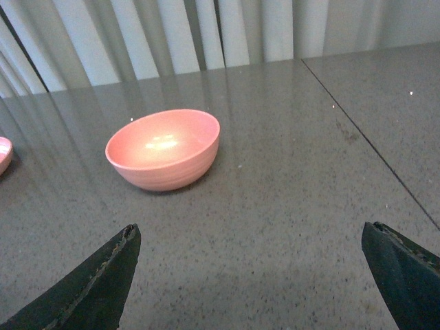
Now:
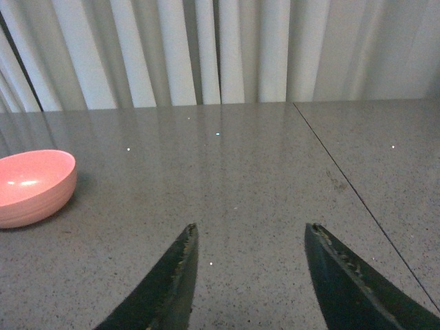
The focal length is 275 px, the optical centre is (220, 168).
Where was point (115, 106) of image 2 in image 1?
[118, 81]
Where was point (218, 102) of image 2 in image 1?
[222, 66]
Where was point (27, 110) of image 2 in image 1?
[33, 92]
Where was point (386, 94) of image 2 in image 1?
[405, 40]
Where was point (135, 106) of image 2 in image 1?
[138, 78]
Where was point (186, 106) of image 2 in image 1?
[189, 74]
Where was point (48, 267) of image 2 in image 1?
[56, 233]
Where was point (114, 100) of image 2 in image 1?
[117, 75]
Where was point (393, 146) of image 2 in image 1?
[411, 92]
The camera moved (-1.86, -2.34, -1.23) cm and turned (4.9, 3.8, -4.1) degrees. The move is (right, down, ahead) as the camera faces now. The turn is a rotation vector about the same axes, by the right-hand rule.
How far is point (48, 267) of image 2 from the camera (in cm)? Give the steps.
In image 1: (56, 233)
Lens distortion: small
With the camera's turn undone = (56, 233) rotated by (-4.9, -3.8, 4.1) degrees = (20, 248)
Parallax in x = 20 − 48 = -28 px
Pixels from centre = 20 − 220 = -200 px
Depth = (focal length × move right − pixels from centre × move ahead) / parallax = (275 × (-1.86) − (-200) × (-1.23)) / (-28) = (-511.5 − 246) / (-28) = -757.5 / (-28) = 27.1 cm
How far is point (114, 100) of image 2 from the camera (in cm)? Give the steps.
In image 1: (117, 75)
Lens distortion: small
With the camera's turn undone = (117, 75) rotated by (-4.9, -3.8, 4.1) degrees = (105, 91)
Parallax in x = 105 − 114 = -9 px, too small to triangulate
Depth by eye ≈ 69.7 cm
